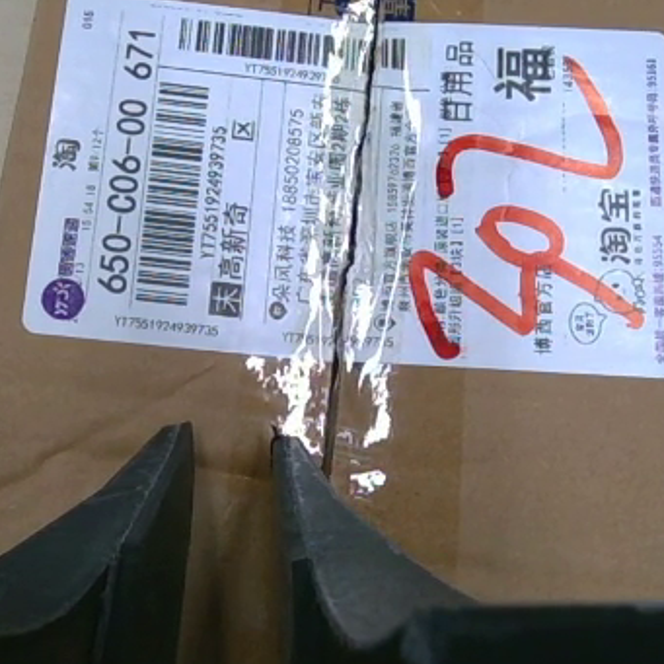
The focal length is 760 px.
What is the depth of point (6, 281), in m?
0.15
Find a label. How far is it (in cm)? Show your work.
Location: (211, 125)
Opposite edges: (350, 362), (373, 51)
Size in the image = √((373 − 350)² + (362 − 51)²) = 312 px
Real size ≈ 6.6 cm
Depth = focal length × real size ÷ size in the image = 760 × 6.6 ÷ 312 = 16.1 cm
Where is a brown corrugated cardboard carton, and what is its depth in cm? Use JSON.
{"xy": [536, 485], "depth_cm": 14.2}
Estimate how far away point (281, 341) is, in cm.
14.8
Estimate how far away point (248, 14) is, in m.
0.16
